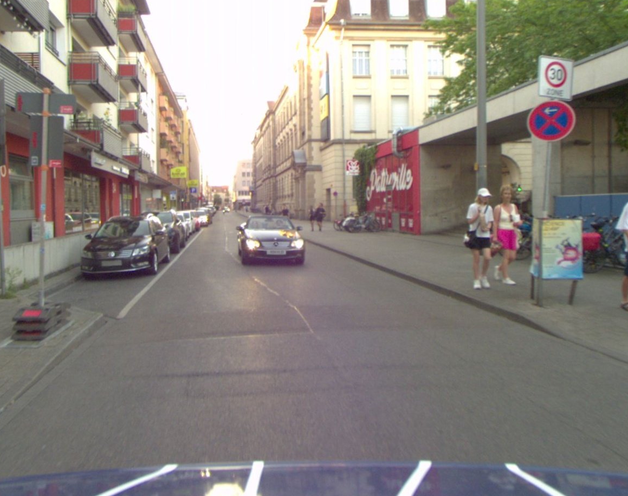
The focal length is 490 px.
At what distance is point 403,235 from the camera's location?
84.6ft

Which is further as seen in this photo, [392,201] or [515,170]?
[515,170]

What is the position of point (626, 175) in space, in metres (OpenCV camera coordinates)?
(8.96, -2.15, 15.37)

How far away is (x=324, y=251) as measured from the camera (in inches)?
748

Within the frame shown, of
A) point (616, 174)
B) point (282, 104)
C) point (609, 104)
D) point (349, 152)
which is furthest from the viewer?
point (282, 104)

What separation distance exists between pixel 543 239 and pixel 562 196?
8.12m

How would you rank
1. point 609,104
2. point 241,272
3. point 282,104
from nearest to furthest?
point 241,272 < point 609,104 < point 282,104

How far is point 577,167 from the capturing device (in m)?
15.1

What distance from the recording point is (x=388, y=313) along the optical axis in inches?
317

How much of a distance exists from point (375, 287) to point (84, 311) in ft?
18.9

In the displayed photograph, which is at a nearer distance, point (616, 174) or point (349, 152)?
point (616, 174)

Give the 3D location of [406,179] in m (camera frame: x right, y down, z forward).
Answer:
(4.49, -3.49, 25.23)

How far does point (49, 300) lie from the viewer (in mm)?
9495

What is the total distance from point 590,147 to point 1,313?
15.1 m

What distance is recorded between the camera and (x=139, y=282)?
37.6 ft

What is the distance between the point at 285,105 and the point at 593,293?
64013 millimetres

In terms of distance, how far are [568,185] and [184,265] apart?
11495mm

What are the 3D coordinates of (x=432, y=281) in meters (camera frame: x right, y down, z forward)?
(2.41, 0.68, 10.82)

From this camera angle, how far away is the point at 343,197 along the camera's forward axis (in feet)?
143

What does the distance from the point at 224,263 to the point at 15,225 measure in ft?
22.0

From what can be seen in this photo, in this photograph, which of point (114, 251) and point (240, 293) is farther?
point (114, 251)

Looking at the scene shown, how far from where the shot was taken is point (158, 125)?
4787cm

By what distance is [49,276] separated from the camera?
35.5ft
